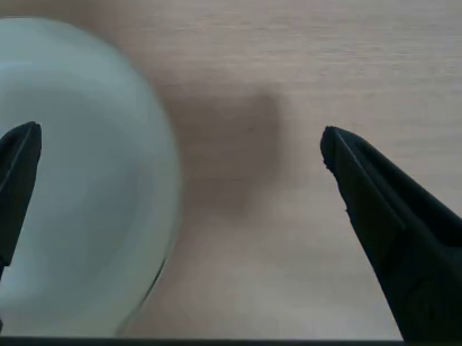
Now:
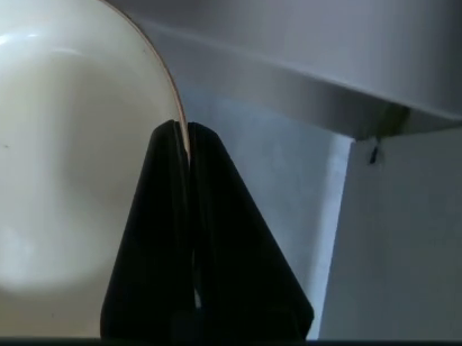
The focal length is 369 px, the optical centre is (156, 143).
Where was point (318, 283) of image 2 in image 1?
out of view
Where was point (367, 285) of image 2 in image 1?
out of view
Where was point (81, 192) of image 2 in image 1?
out of view
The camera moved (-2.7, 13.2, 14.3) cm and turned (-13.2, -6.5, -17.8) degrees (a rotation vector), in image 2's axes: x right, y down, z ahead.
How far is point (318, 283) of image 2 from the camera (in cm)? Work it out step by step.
Match in image 1: out of view, so can't triangulate
Depth by eye ~ 73.1 cm
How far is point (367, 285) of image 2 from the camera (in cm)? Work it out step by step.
Match in image 1: out of view, so can't triangulate
Depth by eye ~ 41.7 cm
